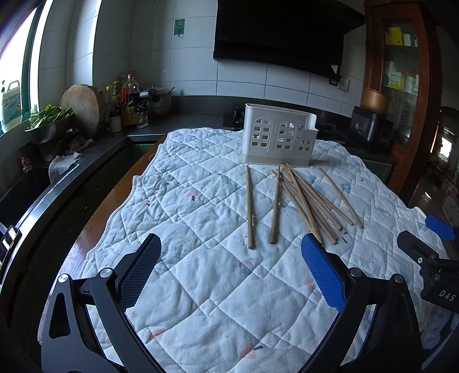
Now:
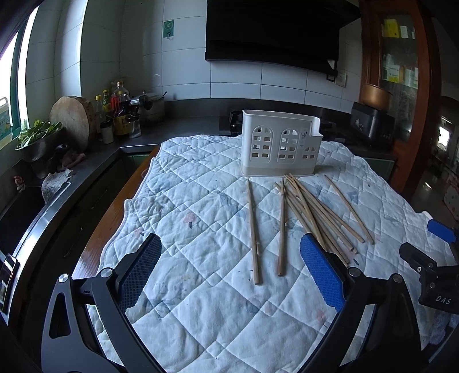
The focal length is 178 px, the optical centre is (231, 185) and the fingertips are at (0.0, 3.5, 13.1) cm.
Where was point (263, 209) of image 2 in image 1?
[259, 190]
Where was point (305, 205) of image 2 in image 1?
[298, 189]
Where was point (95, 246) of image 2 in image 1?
[101, 215]
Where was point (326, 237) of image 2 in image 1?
[316, 217]
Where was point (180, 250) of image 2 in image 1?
[182, 218]
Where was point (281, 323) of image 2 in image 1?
[271, 285]
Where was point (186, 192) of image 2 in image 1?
[190, 172]
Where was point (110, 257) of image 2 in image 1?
[116, 223]
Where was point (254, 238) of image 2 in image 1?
[250, 212]
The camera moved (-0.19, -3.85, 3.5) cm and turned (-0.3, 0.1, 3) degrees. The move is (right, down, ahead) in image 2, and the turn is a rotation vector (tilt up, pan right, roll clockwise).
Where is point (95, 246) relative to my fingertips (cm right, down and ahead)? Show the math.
Same point in image 1: (101, 215)
Lens distortion: too large to triangulate
Estimated depth ≈ 22.3 cm
Right of the camera ≈ -23.4 cm
Down from the camera ≈ 10.4 cm
Offset = (right, down, depth) - fingertips = (-23.4, 10.4, 22.3) - (0.0, 3.5, 13.1) = (-23.4, 6.9, 9.2) cm
Would the fingertips close on that exact spot? no
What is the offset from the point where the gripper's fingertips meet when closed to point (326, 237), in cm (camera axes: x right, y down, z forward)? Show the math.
Same point in image 1: (316, 217)
Lens distortion: too large to triangulate
Estimated depth ≈ 24.3 cm
Right of the camera ≈ 14.9 cm
Down from the camera ≈ 8.2 cm
Offset = (right, down, depth) - fingertips = (14.9, 8.2, 24.3) - (0.0, 3.5, 13.1) = (14.9, 4.7, 11.2) cm
Would the fingertips close on that exact spot? no
